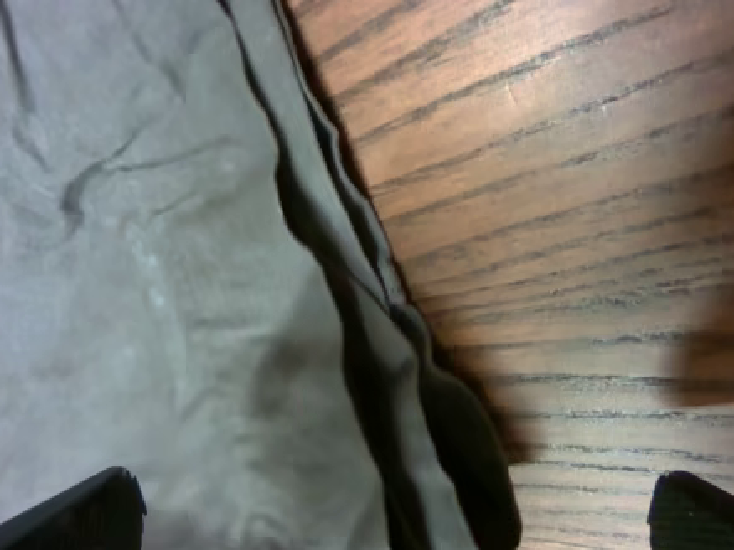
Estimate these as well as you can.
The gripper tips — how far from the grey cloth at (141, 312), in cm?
Around 10.7 centimeters
